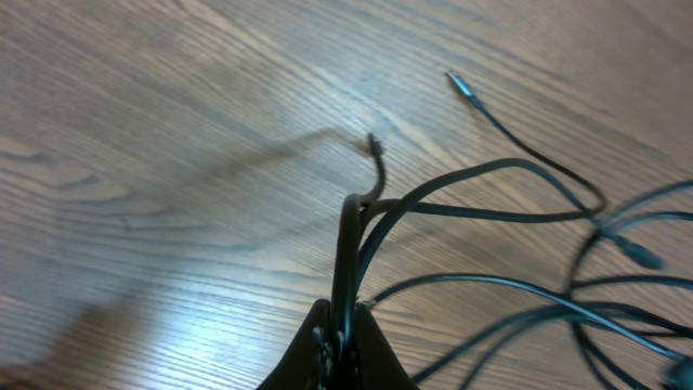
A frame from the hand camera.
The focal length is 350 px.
(1) Find the depth of the spot at (231, 47).
A) 51.8 cm B) 28.3 cm
Solution: B)
(2) Find the depth of the spot at (198, 151).
A) 18.1 cm B) 29.3 cm C) 11.2 cm D) 6.9 cm
Solution: B)
(3) Between the spot at (198, 151) and the spot at (553, 280), how far is it?
A) 39.4 cm B) 82.2 cm
Solution: A)
(4) quick q: the spot at (458, 57) under 16 cm from the cam?
A) No B) Yes
Solution: A)
